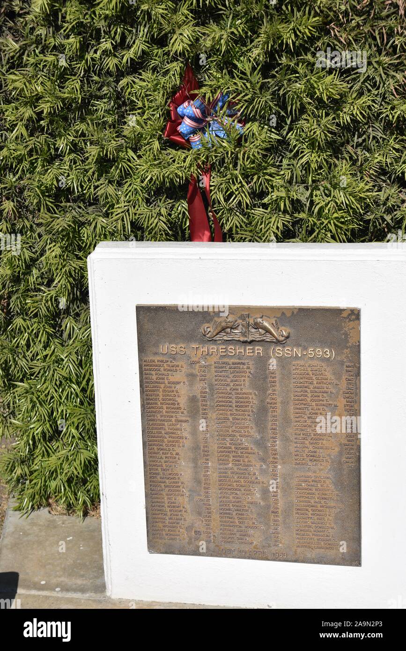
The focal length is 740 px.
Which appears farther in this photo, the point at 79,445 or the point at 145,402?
the point at 79,445

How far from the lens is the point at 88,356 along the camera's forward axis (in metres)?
5.75

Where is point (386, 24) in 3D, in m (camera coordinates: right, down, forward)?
(1.24, -2.03, 4.99)

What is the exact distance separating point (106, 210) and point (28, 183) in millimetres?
611

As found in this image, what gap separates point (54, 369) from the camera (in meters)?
5.77

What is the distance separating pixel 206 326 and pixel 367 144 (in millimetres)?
1842

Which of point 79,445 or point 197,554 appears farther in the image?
point 79,445

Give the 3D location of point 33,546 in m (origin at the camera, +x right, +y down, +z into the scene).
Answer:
(-1.30, 1.70, 5.68)

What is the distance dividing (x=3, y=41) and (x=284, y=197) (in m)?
2.38

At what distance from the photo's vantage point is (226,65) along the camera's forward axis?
5.22 meters

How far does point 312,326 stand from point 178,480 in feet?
4.42

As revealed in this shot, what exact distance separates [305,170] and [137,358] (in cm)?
181

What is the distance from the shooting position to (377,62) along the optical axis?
16.5 ft

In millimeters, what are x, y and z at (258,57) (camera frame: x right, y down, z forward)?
(381, -1831, 5062)

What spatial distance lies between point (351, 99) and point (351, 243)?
1103 millimetres

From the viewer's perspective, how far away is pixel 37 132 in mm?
5539

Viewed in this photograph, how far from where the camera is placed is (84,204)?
18.6ft

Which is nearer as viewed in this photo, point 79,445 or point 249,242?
point 249,242

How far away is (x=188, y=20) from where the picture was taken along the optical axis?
5.12 meters

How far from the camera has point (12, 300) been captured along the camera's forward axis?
5.75 meters

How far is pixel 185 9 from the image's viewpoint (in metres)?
5.09
